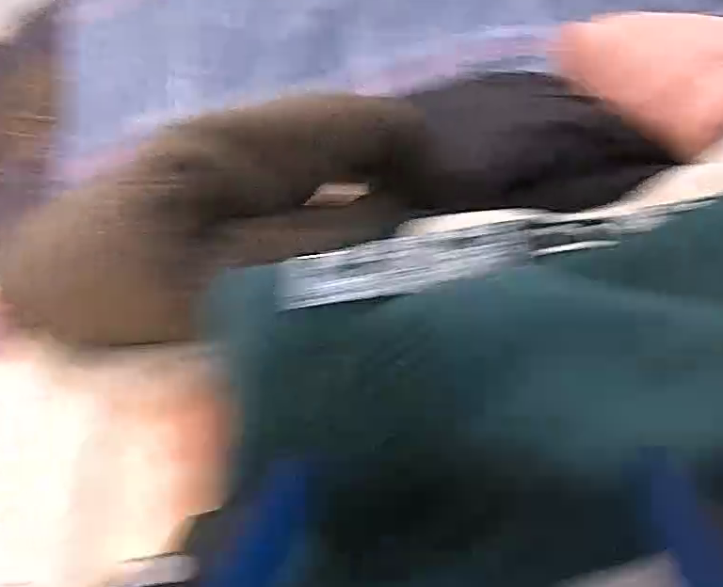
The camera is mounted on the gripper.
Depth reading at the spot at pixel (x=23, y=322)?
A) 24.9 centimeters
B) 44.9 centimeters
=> B
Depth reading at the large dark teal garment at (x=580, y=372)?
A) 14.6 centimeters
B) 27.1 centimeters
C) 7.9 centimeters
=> A
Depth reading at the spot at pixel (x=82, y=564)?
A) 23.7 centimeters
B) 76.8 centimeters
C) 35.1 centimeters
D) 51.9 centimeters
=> A
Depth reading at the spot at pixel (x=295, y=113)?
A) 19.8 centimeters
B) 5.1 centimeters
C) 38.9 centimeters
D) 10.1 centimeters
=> C
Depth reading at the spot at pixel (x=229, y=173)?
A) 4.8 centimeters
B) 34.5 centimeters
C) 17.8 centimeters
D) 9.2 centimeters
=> B
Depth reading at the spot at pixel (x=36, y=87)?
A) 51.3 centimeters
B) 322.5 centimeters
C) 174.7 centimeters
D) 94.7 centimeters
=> D
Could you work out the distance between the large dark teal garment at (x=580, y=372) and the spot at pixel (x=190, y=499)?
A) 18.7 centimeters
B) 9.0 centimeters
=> A
